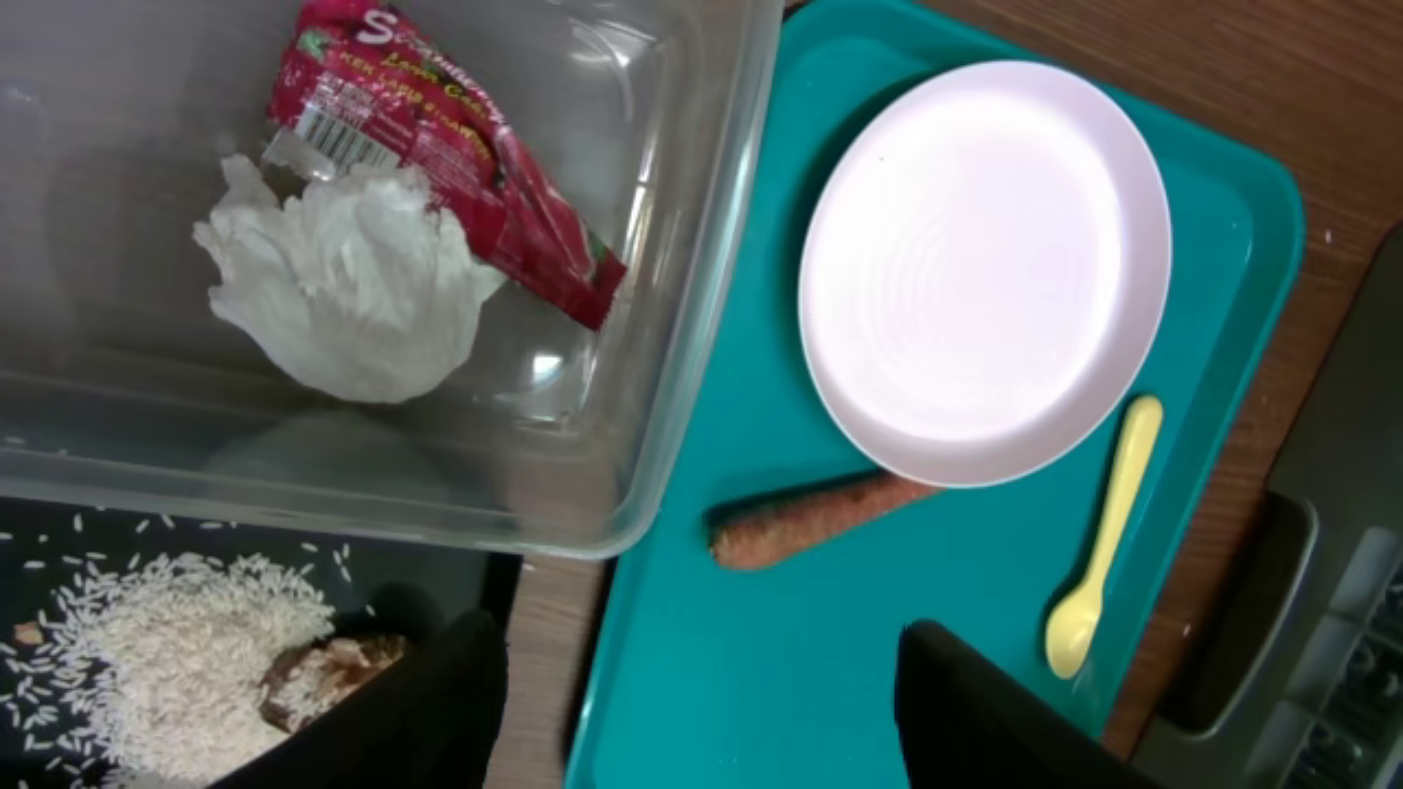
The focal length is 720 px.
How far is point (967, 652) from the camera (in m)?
0.081
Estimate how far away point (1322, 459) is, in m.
0.394
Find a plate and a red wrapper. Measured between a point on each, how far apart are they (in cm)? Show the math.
Plate: at (987, 270), depth ≈ 33.3 cm
Red wrapper: at (378, 99), depth ≈ 24.4 cm
Gap in the image plane ≈ 24.9 cm
Depth gap = 33.3 - 24.4 = 8.9 cm
Distance = sqrt(gap in the image plane^2 + depth gap^2) = sqrt(24.9^2 + 8.9^2) = 26.4 cm
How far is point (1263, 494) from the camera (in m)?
0.419
